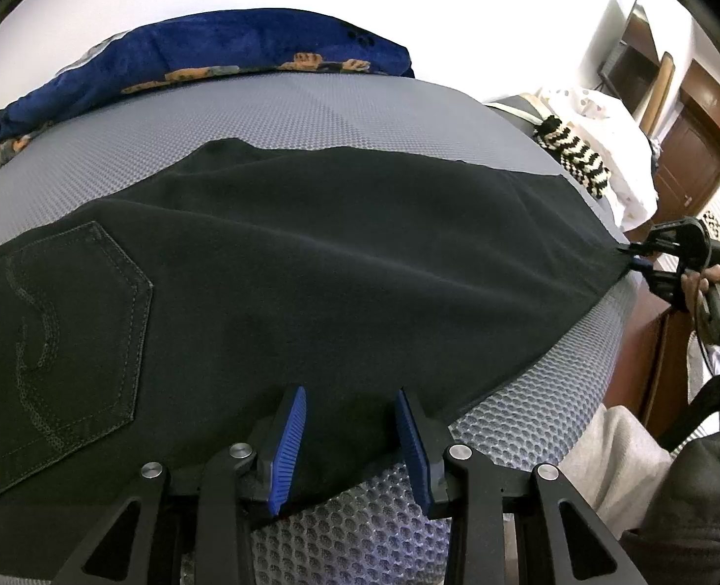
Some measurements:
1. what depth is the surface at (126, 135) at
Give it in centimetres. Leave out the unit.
20.9
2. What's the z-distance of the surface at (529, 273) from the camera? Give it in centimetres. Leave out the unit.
20.7
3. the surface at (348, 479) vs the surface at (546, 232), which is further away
surface at (546, 232)
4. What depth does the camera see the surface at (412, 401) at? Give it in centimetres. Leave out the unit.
10.2
